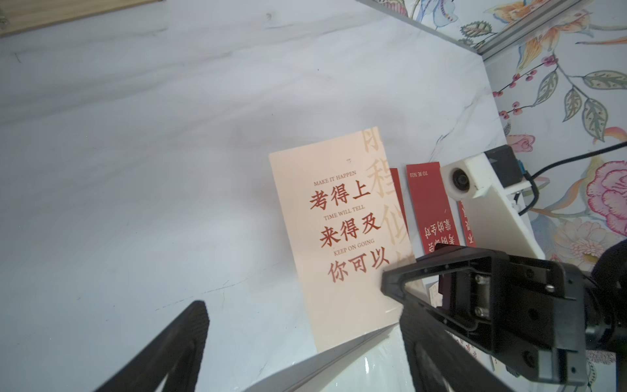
Query: 40 mm of clearance, enough for the card at (343, 215)? Return a boolean.
Result: false
Query: What's the z-distance of the card at (343, 215) from the camera in millimeters?
Result: Its depth is about 167 mm.
